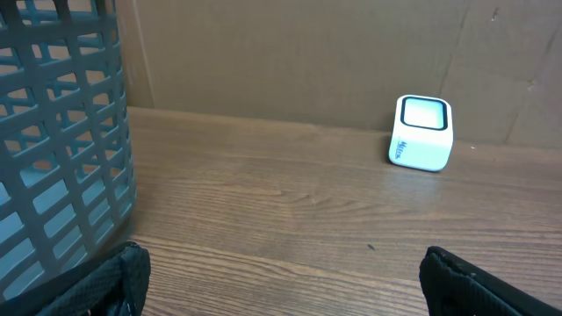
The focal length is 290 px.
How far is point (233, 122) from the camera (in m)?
0.62
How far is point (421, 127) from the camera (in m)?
0.45
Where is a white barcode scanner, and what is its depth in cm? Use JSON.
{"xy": [421, 132], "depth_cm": 44.4}
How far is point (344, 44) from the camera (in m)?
0.54
